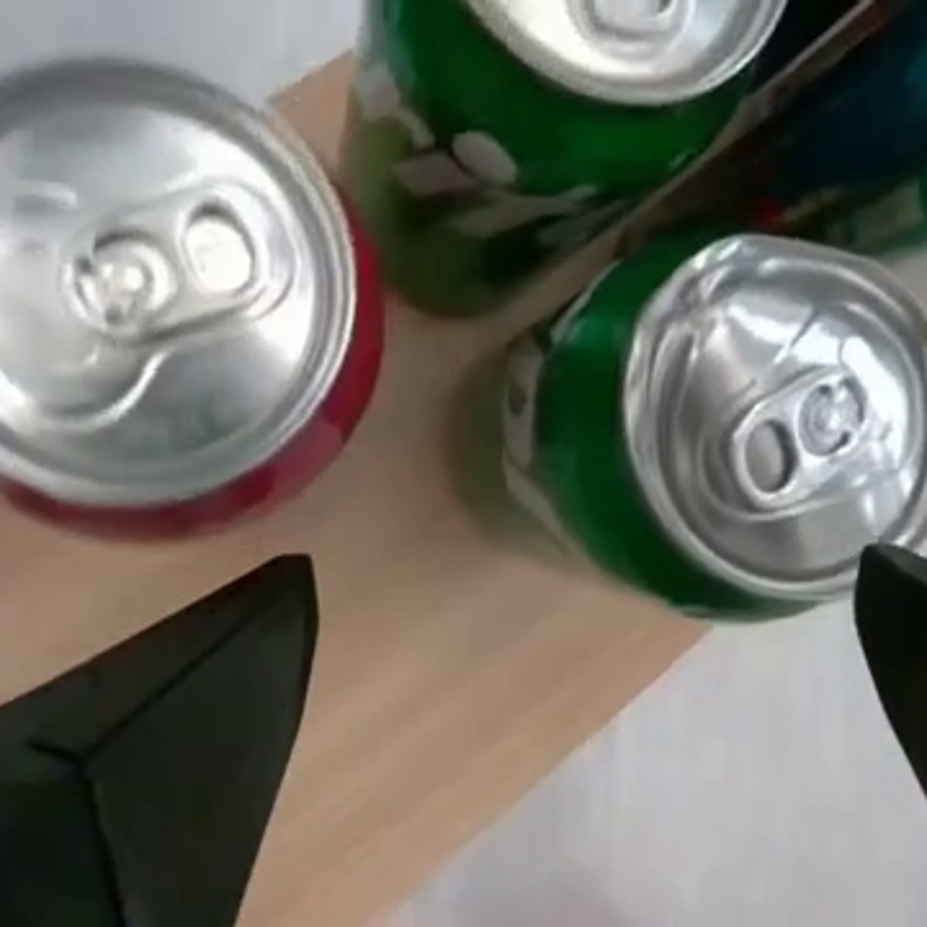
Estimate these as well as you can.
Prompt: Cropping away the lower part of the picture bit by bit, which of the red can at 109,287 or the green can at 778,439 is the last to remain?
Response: The red can

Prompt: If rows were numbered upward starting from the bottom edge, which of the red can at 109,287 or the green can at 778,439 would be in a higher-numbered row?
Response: The red can

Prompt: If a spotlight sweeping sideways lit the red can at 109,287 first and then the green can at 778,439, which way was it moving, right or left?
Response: Right

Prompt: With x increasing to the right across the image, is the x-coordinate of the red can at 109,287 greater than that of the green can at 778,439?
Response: No

